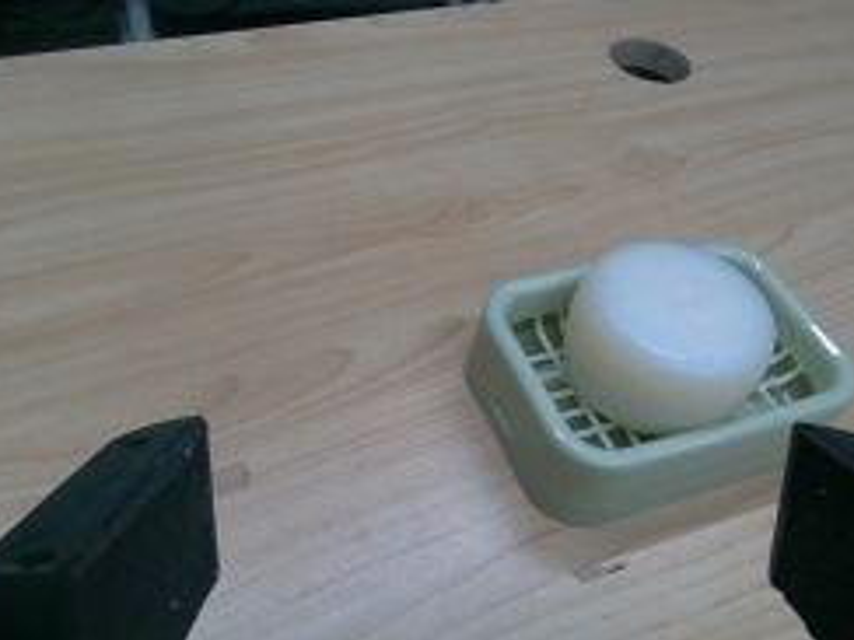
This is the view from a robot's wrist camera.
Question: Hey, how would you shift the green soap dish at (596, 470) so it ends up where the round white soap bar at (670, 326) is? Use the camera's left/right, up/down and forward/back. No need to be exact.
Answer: right 0.02 m, up 0.04 m and forward 0.01 m

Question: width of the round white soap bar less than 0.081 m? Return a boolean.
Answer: true

